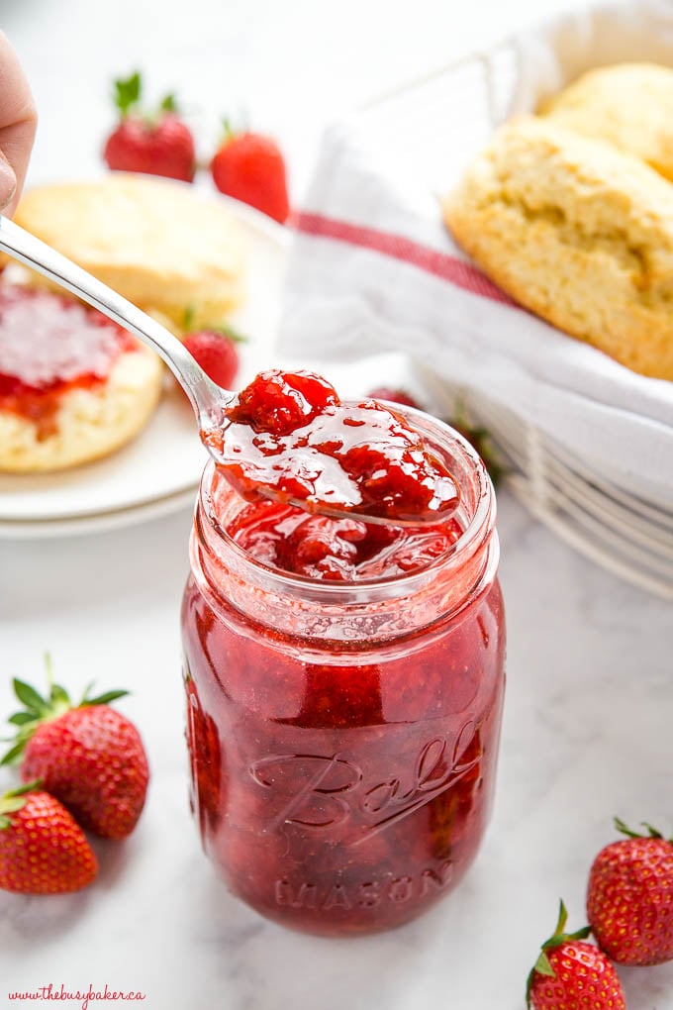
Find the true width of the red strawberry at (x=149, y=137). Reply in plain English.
A gripper closing on the red strawberry at (x=149, y=137) needs an opening of about 2.8 centimeters.
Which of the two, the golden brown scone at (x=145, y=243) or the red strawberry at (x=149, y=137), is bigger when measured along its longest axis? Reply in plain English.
Of the golden brown scone at (x=145, y=243) and the red strawberry at (x=149, y=137), the object with the longer maximum extent is the golden brown scone.
